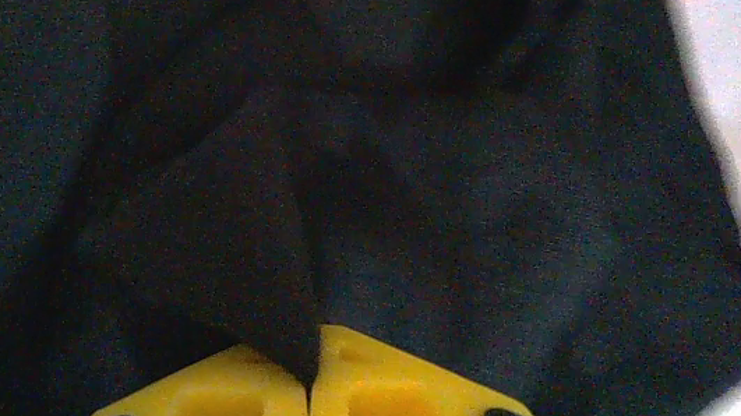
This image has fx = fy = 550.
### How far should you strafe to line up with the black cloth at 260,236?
Left: 0.9 cm

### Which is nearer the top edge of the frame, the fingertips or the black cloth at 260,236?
The black cloth at 260,236

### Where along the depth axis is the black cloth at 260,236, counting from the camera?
9.9 cm

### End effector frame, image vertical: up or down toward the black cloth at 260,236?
Up

